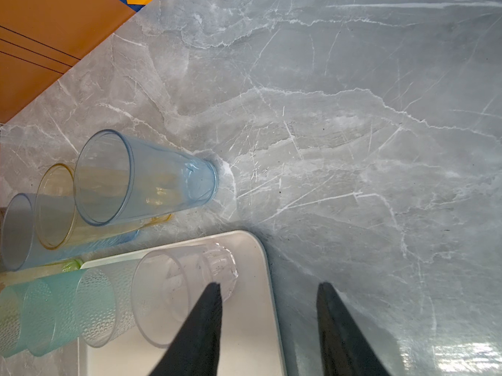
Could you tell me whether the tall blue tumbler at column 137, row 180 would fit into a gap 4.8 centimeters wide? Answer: no
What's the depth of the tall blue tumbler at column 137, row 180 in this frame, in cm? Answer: 21.8 centimeters
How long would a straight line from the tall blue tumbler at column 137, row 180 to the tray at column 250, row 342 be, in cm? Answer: 21.9 centimeters
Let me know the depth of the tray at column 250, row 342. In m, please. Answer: 0.290 meters
